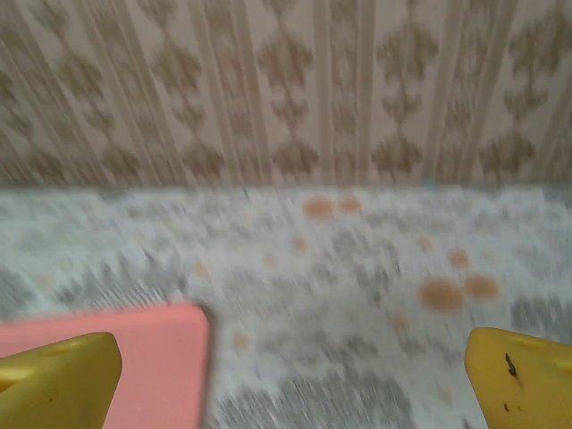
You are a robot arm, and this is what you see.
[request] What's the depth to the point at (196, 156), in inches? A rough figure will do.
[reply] 21
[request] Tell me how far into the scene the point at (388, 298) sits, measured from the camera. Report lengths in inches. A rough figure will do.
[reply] 13
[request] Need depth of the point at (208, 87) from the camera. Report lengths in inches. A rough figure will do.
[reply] 18
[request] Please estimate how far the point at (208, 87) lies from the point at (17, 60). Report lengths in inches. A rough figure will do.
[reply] 10
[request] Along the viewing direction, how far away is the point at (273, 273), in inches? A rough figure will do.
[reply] 15
